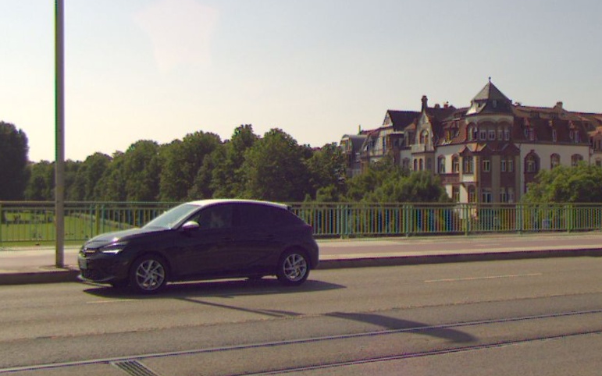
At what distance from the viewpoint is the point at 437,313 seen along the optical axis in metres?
8.36

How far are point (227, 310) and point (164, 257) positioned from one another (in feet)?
9.47

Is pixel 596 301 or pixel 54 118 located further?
pixel 54 118

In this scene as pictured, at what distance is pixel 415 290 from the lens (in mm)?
11124

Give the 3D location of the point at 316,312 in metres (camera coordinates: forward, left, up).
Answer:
(8.32, -0.17, -1.30)

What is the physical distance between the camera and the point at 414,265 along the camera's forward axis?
15.3m

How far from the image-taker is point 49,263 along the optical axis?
45.5 ft

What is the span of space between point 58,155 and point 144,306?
5799mm

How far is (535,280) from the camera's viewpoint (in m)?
12.5

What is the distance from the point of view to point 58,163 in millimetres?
14384

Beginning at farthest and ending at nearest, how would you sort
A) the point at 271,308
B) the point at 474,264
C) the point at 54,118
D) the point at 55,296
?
1. the point at 474,264
2. the point at 54,118
3. the point at 55,296
4. the point at 271,308

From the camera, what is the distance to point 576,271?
45.7 ft

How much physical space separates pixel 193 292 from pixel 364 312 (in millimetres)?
3341

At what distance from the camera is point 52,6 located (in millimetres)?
14310

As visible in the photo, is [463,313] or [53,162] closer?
[463,313]

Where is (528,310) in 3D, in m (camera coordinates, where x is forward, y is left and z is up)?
(8.75, -2.59, -1.35)

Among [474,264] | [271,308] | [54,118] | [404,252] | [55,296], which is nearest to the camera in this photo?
[271,308]

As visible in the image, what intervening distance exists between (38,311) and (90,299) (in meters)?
1.09

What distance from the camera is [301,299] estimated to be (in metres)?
10.5

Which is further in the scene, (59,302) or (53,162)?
(53,162)

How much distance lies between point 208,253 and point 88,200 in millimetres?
8001

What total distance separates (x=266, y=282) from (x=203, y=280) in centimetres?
105

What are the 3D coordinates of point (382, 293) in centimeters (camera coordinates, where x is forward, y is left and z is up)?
(1093, -116, -145)
